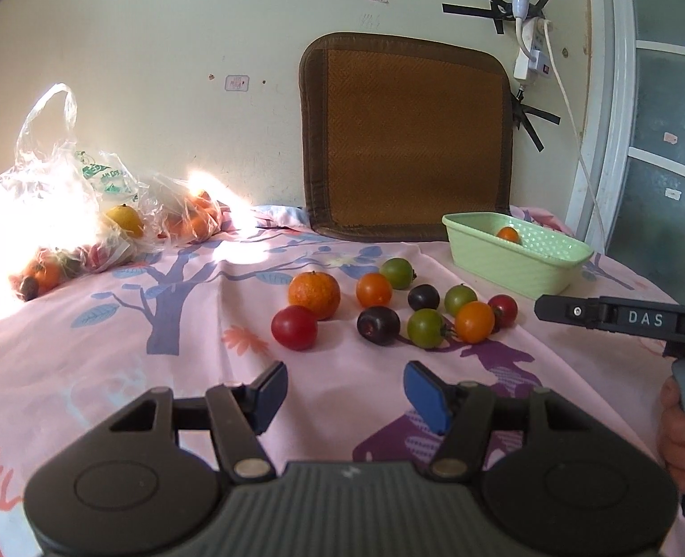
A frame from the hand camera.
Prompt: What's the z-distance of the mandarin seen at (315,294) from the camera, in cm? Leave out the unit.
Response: 23.6

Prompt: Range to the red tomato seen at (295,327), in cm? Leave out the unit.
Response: 20.7

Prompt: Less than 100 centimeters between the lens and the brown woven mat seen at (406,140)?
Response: yes

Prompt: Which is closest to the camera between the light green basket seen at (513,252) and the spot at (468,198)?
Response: light green basket seen at (513,252)

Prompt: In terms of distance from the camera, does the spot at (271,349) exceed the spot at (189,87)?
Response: no

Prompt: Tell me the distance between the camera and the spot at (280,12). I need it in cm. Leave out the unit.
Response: 36.5

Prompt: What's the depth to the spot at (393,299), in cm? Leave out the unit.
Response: 28.9

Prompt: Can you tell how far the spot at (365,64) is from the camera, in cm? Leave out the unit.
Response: 42.1

